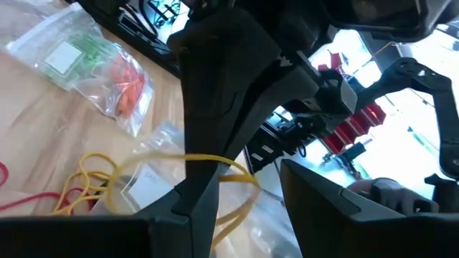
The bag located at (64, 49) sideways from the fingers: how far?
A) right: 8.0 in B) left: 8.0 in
B
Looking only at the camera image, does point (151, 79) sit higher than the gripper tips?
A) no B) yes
B
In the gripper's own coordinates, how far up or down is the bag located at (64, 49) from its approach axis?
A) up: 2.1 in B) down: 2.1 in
A
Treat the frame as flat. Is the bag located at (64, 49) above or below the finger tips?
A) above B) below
A
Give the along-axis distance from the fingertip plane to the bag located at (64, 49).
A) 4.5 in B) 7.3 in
B
